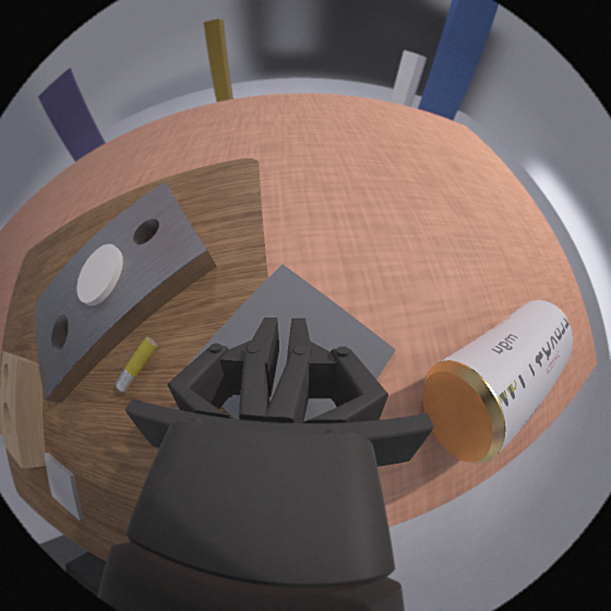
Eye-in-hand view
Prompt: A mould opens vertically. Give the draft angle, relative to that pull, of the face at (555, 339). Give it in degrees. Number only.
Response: 81

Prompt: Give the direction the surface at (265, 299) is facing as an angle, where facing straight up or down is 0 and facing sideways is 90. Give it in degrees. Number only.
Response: 0

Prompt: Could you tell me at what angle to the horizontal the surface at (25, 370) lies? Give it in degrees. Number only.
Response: 90

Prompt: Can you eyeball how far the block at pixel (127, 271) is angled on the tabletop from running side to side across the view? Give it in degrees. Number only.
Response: 39

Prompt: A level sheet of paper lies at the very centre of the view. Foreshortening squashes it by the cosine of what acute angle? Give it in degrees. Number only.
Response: 21

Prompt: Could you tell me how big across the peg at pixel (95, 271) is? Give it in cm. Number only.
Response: 5.1

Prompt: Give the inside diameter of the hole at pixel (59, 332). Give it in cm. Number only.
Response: 3.2

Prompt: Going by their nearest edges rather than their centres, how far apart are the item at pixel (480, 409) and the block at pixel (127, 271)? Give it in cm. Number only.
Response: 15.3

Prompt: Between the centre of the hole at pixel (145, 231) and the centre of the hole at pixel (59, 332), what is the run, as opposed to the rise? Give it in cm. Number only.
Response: 11.9

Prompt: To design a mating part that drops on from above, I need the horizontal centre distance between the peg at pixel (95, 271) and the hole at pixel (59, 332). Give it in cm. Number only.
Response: 6.7

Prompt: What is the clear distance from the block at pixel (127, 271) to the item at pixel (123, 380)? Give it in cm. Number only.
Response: 1.6

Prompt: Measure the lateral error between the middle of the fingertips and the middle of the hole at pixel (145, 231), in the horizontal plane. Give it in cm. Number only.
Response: 13.9

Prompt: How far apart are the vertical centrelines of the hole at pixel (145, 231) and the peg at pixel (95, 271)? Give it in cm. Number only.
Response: 5.2

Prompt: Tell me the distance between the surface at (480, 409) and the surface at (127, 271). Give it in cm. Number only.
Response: 22.5

